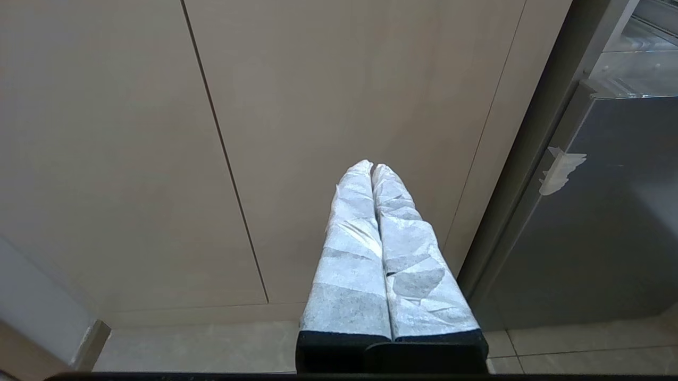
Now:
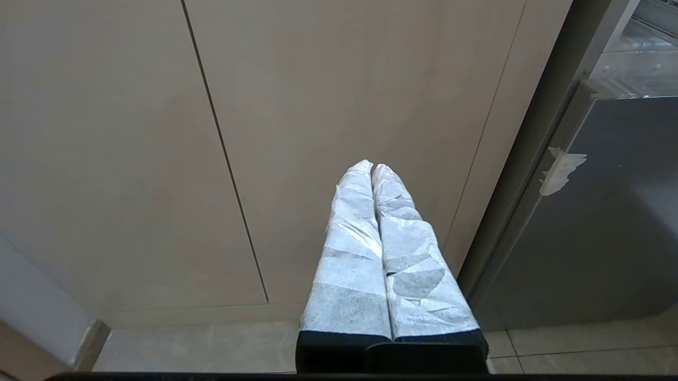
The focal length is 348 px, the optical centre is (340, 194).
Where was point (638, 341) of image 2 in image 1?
[639, 341]
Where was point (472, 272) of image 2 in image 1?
[472, 272]
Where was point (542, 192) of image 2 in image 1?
[542, 192]
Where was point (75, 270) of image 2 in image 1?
[75, 270]
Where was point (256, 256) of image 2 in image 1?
[255, 256]
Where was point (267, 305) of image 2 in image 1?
[267, 305]
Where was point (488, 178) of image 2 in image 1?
[488, 178]
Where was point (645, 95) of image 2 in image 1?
[644, 95]
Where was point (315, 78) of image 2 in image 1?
[315, 78]
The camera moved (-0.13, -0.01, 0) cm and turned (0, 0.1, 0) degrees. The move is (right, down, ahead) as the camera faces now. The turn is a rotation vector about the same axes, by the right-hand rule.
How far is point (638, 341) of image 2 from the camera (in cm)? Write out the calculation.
Same point in image 1: (639, 341)
Lens distortion: small
Corrected for the turn = (639, 341) rotated by (0, -0.1, 0) degrees = (638, 341)
Disparity in x = 638 - 638 = 0 px, too small to triangulate
Estimated depth ≈ 99.7 cm
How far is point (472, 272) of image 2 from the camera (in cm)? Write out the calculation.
Same point in image 1: (472, 272)
Lens distortion: small
Corrected for the turn = (472, 272) rotated by (0, -0.1, 0) degrees = (471, 272)
Disparity in x = 471 - 472 = -1 px, too small to triangulate
Estimated depth ≈ 88.2 cm
